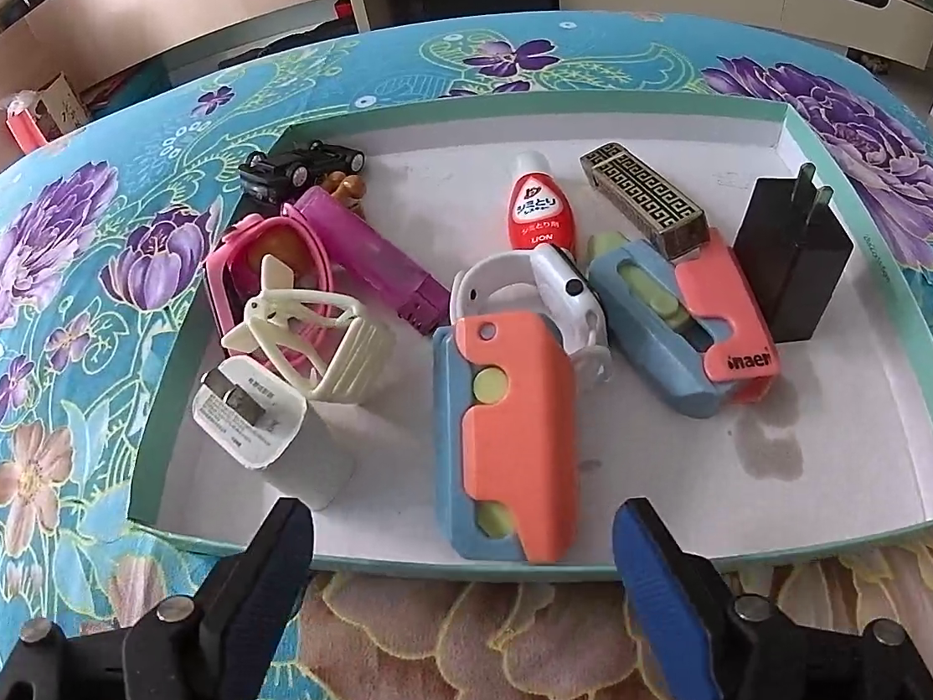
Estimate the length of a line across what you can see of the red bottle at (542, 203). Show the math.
Physical size ~ 2.6 cm
Edges: (508, 203), (569, 203)
Size in pixels = 569 - 508 = 61 px
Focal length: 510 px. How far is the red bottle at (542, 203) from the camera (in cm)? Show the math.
Depth = focal length * physical size / size in pixels = 510 * 2.6 / 61 = 21.7 cm
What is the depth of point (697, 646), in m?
0.066
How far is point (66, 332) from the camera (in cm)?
24.8
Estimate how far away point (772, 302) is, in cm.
16.0
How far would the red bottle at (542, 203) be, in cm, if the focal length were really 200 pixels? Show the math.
Depth = focal length * physical size / size in pixels = 200 * 2.6 / 61 = 8.5 cm
